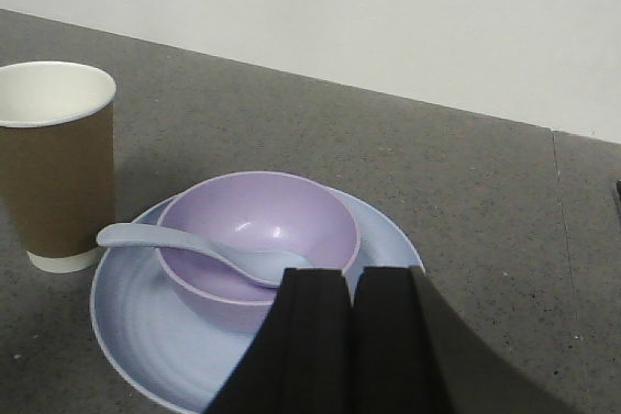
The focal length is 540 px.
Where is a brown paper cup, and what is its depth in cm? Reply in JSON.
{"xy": [57, 171], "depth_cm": 33.9}
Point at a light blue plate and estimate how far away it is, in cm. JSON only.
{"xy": [177, 358], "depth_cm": 32.9}
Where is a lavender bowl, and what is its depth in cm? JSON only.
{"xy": [253, 210], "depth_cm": 41.3}
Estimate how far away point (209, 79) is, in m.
0.677
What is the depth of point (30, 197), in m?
0.343
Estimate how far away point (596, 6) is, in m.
0.599
